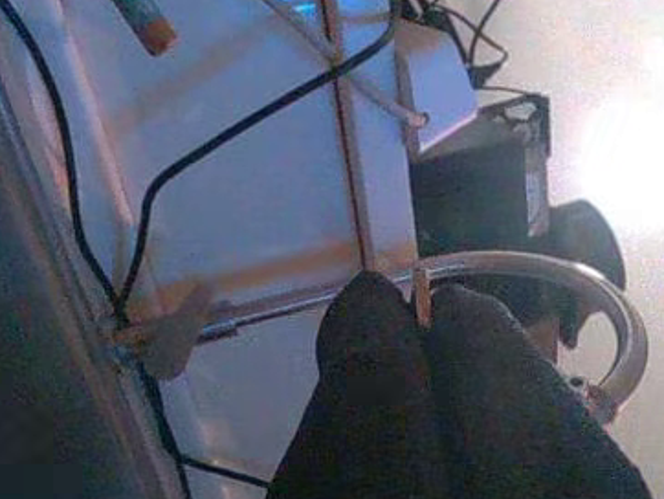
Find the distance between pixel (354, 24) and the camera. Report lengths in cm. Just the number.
46.9
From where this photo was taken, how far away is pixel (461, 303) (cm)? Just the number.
8.7
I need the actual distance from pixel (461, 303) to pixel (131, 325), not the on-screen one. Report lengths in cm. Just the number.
44.3
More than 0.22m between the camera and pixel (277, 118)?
Yes.
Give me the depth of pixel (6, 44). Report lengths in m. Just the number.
0.387
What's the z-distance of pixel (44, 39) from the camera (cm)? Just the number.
43.9
